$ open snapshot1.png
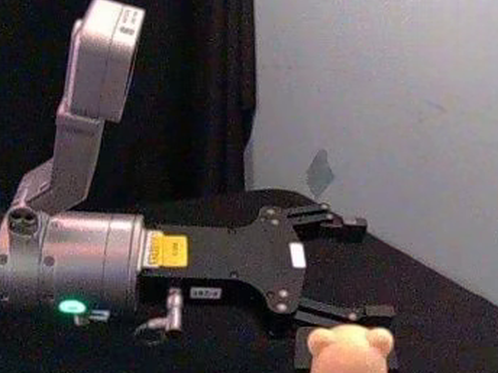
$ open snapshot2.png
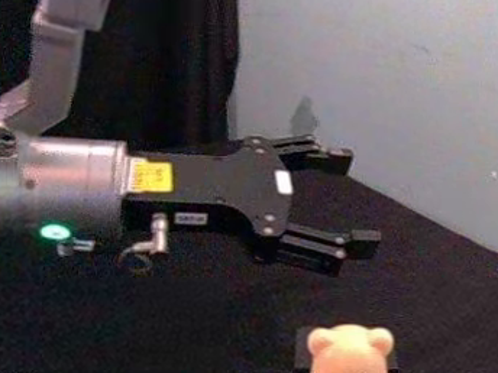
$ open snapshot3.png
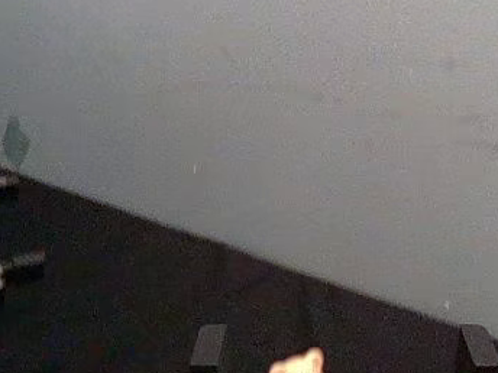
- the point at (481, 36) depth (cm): 39.6
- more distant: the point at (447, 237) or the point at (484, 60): point at (447, 237)
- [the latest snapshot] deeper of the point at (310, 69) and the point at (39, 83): point at (39, 83)
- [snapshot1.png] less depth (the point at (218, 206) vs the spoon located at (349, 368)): spoon located at (349, 368)
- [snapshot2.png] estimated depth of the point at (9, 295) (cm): 47.4
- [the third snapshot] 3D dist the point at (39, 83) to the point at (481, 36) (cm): 56.1
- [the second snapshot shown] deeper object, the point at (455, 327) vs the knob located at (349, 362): point at (455, 327)
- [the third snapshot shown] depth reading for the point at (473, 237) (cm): 44.8
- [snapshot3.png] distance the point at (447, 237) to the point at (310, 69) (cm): 18.7
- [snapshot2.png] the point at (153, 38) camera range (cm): 95.8
